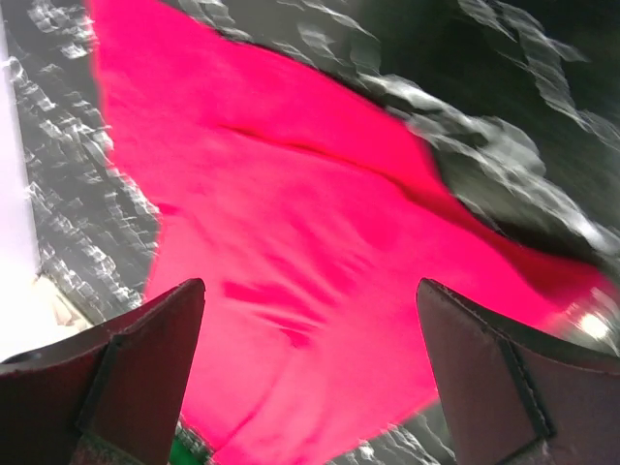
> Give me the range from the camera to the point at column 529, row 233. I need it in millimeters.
roughly 214 mm
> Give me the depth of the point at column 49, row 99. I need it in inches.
roughly 17.5 in
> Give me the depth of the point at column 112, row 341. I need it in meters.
roughly 0.086 m
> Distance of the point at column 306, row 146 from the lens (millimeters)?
roughly 271 mm
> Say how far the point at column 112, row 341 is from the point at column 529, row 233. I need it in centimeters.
roughly 21.3 cm
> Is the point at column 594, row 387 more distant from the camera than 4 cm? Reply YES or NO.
YES
